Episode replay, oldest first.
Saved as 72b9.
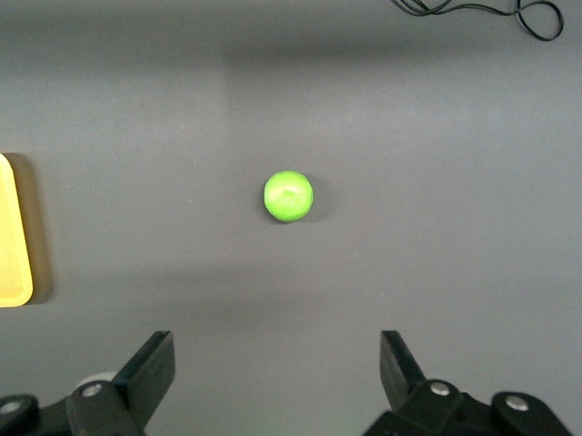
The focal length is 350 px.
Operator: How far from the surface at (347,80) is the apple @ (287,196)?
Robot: About 21.5 cm
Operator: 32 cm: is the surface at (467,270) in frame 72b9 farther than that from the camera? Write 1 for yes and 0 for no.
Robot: 1
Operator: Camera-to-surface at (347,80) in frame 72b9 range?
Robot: About 55.9 cm
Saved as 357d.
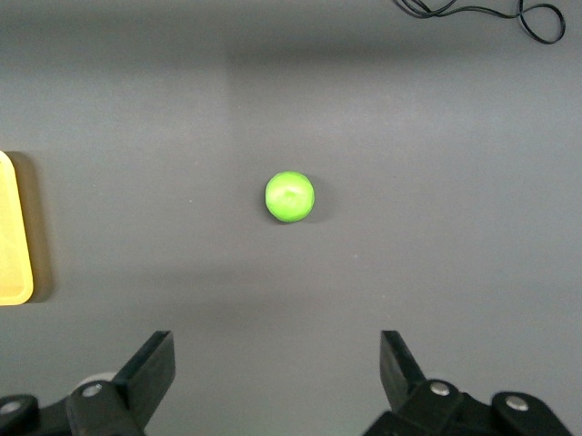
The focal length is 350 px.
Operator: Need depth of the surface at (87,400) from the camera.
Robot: About 10.1 cm
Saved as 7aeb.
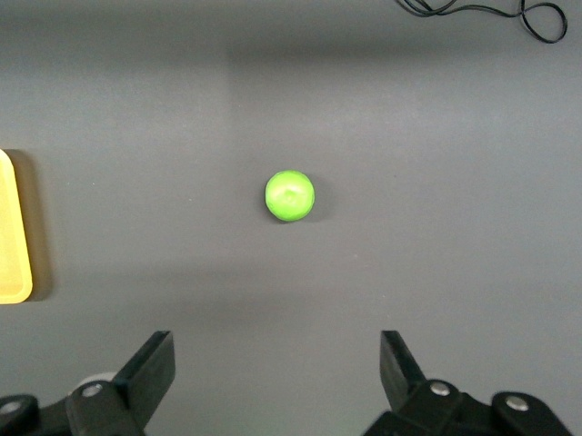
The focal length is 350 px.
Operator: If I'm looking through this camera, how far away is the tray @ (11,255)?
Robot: About 60.6 cm
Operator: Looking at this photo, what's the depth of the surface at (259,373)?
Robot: About 63.7 cm
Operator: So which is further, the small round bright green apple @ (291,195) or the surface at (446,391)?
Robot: The small round bright green apple @ (291,195)
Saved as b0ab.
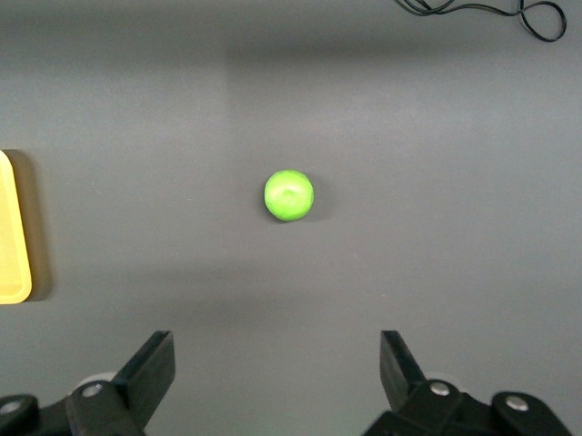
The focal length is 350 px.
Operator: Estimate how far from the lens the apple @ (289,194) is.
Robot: About 51.5 cm
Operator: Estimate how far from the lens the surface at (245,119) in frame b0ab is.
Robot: About 56.9 cm
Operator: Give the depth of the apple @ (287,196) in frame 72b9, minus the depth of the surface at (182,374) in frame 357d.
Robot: -12.5 cm
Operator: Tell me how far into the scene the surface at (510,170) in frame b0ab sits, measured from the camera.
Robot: About 57.3 cm
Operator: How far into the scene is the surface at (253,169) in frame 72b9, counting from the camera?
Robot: About 58.3 cm
